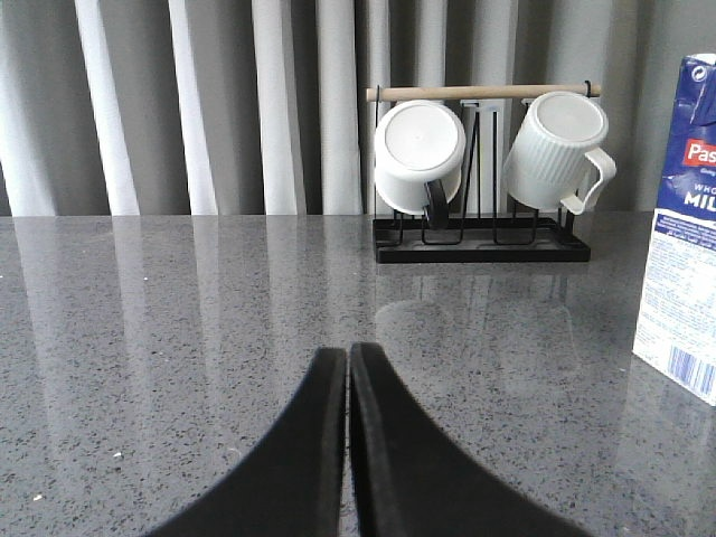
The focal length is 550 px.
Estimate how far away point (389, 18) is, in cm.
68.7
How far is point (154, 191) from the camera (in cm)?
78.6
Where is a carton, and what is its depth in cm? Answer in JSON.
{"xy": [675, 340], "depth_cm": 35.3}
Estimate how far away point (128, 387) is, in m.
0.359
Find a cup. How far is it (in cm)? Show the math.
Pixel: (565, 125)
Edges: (541, 208), (590, 100)
Size in pixels = sqrt((590 - 541)^2 + (208 - 100)^2) = 119 px
Physical size ≈ 11.3 cm
Distance from the camera = focal length * physical size / size in pixels = 550 * 11.3 / 119 = 52.2 cm
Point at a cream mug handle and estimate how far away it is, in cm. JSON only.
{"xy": [597, 157], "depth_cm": 50.4}
